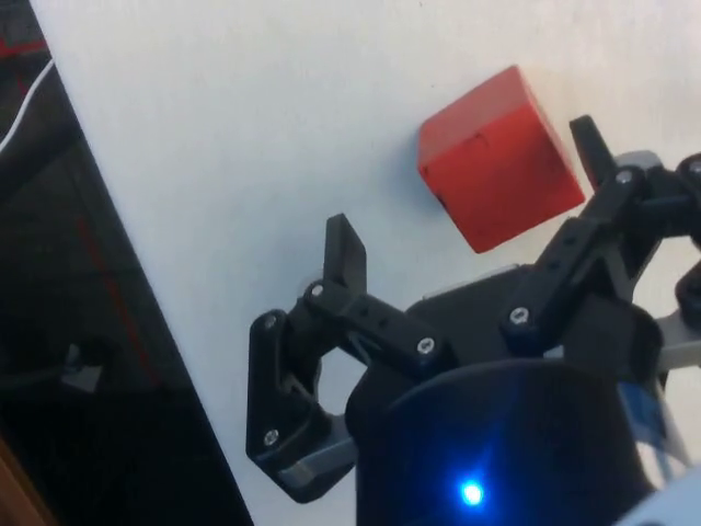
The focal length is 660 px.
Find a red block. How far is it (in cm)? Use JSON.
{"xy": [500, 159], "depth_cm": 25.4}
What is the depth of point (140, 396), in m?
1.563
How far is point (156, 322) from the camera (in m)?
1.437
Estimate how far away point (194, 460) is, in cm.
139.0
